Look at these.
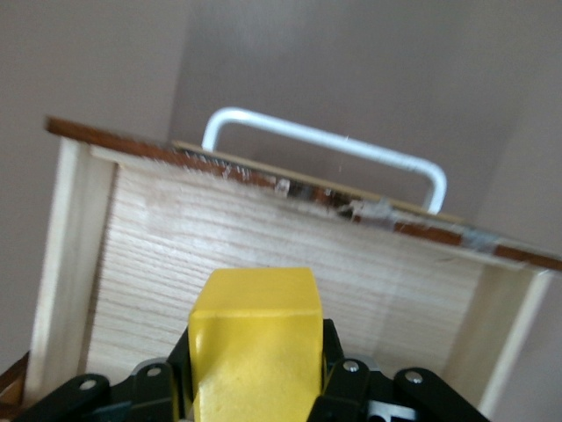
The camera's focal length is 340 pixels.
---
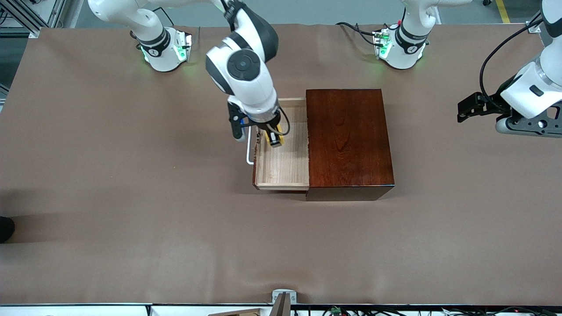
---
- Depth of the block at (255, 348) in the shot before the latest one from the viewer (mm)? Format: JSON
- {"value_mm": 119}
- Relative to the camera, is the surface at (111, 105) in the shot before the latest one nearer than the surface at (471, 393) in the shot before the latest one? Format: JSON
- {"value": false}
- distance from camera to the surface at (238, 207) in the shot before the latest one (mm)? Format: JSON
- {"value_mm": 261}
